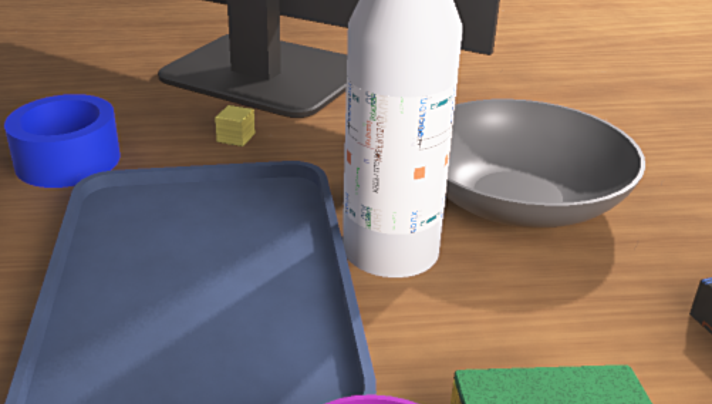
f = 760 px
Relative to the camera, pixel [707, 46] is deeper than the block at [235, 125] by 25.9 cm.
The z-distance from the camera to pixel [289, 39] is 100.3 cm.
Comparing pixel [235, 3] with pixel [232, 175], the nearer to the camera is pixel [232, 175].
The estimated depth of pixel [644, 319] from the camera is 55.9 cm.
Pixel [644, 319] and the block at [235, 125] are 39.7 cm apart.
The distance between the lens and pixel [397, 181] is 53.9 cm.
